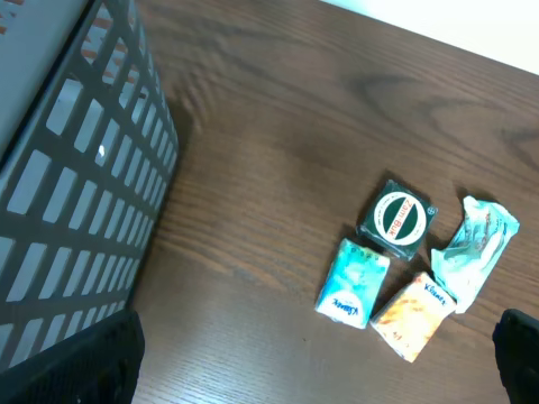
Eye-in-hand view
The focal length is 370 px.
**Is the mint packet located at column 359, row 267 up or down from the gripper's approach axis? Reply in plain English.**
In the tool frame, pointing straight at the mint packet located at column 359, row 267 requires the gripper to move down.

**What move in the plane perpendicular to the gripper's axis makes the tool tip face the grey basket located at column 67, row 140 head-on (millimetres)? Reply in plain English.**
About 111 mm to the left and 26 mm up.

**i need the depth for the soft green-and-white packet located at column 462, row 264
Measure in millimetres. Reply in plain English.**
Estimated at 362 mm.

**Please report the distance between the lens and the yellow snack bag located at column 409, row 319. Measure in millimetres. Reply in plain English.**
Close to 352 mm.

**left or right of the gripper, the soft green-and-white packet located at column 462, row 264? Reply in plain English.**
It's right for the soft green-and-white packet located at column 462, row 264.

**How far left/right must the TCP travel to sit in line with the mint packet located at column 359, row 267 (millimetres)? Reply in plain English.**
43 mm to the right to line up with the mint packet located at column 359, row 267.

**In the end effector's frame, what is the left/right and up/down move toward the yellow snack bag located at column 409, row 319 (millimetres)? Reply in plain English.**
Aligning the claw with the yellow snack bag located at column 409, row 319 in the end effector's frame takes 90 mm to the right and 184 mm down.

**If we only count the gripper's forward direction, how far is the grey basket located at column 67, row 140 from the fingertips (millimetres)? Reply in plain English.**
Roughly 87 mm ahead of the tips.

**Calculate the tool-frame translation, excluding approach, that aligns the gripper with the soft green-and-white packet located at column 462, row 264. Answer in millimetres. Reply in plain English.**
In the end effector's frame, pointing the fingers straight at the soft green-and-white packet located at column 462, row 264 calls for a shift of 145 mm to the right and 143 mm down.

